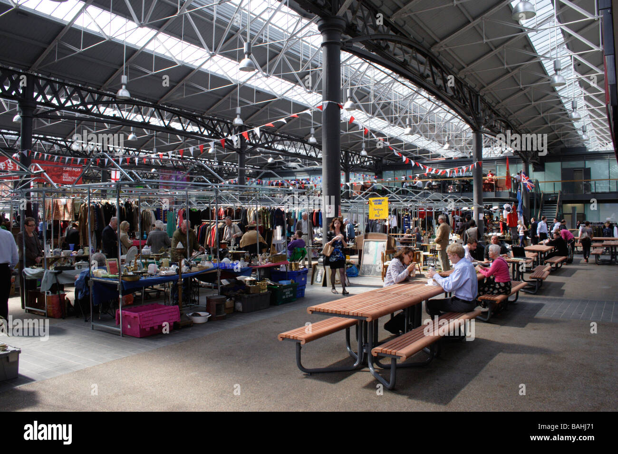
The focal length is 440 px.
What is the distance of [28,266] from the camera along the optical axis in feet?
29.6

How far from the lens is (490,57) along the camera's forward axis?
51.2ft

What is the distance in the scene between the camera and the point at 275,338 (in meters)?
6.23

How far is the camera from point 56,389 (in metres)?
4.43

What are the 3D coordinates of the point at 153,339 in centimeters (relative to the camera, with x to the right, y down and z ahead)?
(-227, 164, 635)

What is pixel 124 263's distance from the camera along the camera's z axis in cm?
811

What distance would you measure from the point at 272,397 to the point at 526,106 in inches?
884

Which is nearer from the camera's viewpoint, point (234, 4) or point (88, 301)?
point (88, 301)

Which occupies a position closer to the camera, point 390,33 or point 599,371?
point 599,371

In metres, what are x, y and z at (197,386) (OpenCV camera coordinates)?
(-1.13, 1.61, 4.41)

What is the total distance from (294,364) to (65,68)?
14.6m

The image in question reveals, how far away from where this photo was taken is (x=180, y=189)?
956 cm

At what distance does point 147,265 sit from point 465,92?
14.3 meters

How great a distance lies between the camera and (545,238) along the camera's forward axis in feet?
61.3

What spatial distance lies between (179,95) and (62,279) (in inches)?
502

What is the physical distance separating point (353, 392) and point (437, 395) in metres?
0.79

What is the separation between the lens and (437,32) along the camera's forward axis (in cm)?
1316

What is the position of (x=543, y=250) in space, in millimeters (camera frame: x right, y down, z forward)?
(7091, 698, 13203)

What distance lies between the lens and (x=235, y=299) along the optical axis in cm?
816

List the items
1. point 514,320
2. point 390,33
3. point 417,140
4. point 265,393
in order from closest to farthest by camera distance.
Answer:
point 265,393, point 514,320, point 390,33, point 417,140

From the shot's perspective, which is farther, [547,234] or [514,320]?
[547,234]

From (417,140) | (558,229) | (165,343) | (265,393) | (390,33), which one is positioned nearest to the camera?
(265,393)

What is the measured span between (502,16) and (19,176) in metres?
15.2
